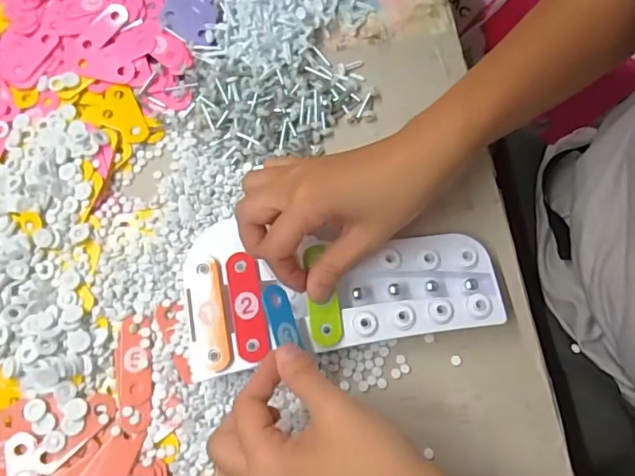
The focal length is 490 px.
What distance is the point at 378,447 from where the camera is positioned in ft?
0.852

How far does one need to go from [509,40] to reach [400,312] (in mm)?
219

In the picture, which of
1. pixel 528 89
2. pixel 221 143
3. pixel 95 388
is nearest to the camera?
pixel 528 89

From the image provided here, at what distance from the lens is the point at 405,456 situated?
0.854 ft

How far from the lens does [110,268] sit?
409mm

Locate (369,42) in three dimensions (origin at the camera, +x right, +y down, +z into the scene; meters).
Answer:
(0.048, -0.183, 0.462)

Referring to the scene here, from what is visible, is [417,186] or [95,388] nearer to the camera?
[417,186]

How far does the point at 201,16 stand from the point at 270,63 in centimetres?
9.5

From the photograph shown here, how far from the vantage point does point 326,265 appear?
1.110ft

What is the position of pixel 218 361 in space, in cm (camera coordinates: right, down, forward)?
(-7.1, 8.9, 35.1)

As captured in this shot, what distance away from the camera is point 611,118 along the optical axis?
435 mm

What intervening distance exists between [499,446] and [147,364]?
0.892ft

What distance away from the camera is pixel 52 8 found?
469 millimetres

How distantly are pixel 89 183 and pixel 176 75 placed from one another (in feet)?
0.415

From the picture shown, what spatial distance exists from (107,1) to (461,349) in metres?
0.451

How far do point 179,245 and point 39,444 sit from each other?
17.7 centimetres

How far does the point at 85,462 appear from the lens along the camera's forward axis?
14.29 inches

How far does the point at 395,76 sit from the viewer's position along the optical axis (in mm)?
453

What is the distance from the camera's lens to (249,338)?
355 millimetres

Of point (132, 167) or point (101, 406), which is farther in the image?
point (132, 167)

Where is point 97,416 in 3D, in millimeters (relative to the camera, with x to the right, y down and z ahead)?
(-166, 135, 370)

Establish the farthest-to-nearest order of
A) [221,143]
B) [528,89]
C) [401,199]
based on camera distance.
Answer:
[221,143], [528,89], [401,199]

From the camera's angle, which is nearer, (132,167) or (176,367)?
(176,367)
